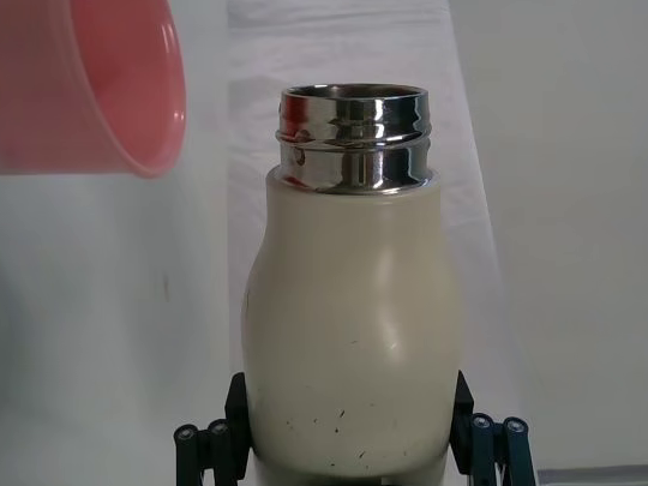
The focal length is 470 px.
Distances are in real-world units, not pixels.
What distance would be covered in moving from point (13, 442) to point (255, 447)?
98 mm

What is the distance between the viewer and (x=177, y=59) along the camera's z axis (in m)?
0.153

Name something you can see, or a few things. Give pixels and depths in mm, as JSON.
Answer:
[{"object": "matt cream thermos", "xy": [351, 335], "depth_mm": 131}]

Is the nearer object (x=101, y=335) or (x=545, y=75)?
(x=101, y=335)

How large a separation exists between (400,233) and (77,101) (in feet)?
0.272

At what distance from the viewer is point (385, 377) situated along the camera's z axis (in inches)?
5.25

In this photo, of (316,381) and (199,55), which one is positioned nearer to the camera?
(316,381)

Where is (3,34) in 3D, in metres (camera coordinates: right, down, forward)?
(-0.063, -0.041, 0.092)

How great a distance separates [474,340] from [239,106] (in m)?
0.421

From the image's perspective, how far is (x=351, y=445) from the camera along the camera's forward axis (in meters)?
0.140

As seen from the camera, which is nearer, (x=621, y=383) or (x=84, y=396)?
(x=84, y=396)

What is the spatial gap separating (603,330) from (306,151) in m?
0.778

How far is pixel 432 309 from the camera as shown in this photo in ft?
0.453

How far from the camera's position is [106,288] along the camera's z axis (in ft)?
0.840

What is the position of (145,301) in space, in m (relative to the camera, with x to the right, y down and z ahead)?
(-0.114, 0.038, 0.303)

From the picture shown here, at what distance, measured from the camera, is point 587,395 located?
718 millimetres

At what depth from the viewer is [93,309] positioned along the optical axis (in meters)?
0.242

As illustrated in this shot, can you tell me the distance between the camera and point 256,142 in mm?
619
